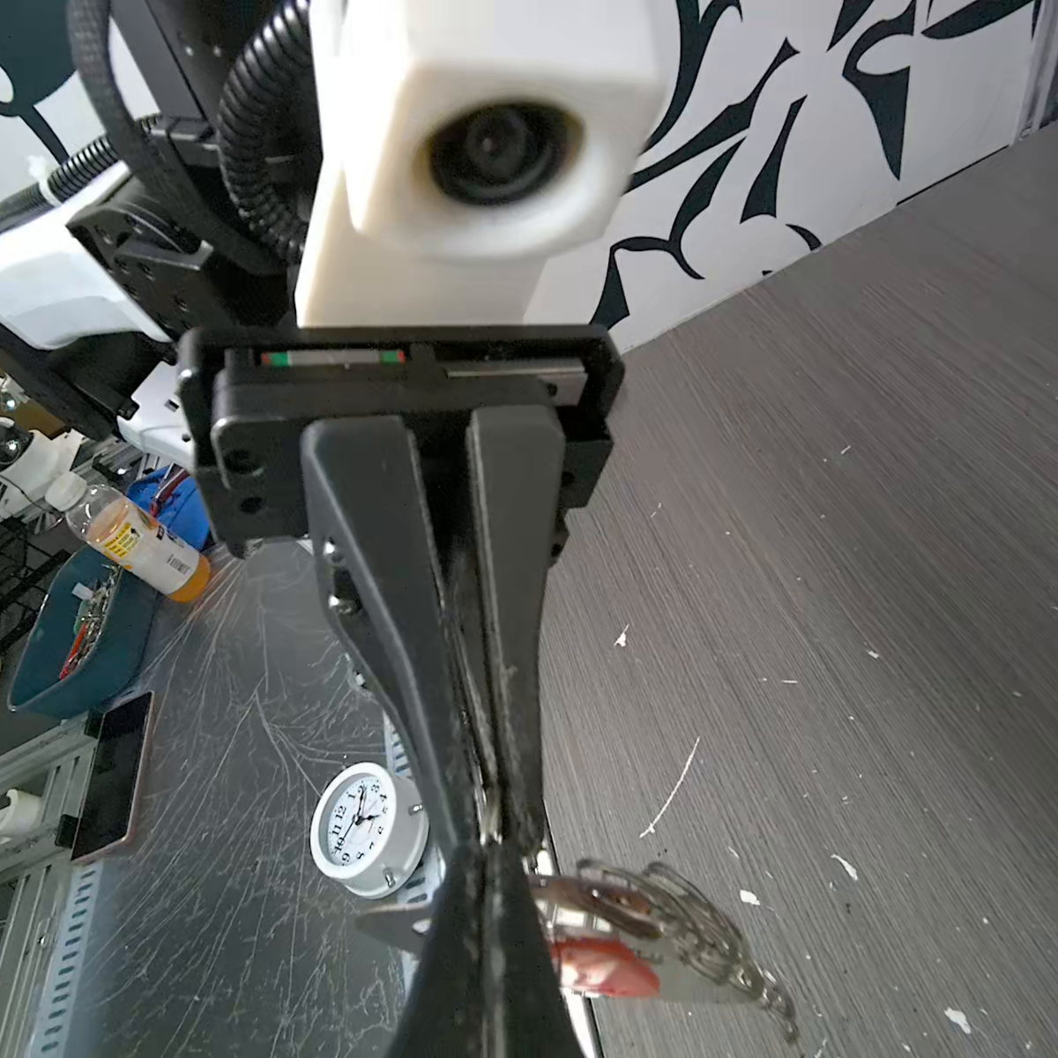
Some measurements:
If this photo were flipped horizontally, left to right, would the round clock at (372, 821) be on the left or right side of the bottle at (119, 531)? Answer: left
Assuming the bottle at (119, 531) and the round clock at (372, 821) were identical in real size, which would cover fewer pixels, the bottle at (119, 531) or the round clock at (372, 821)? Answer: the bottle
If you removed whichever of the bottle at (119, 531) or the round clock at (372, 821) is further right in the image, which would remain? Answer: the bottle
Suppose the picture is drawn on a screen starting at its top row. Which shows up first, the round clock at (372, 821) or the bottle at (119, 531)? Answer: the bottle
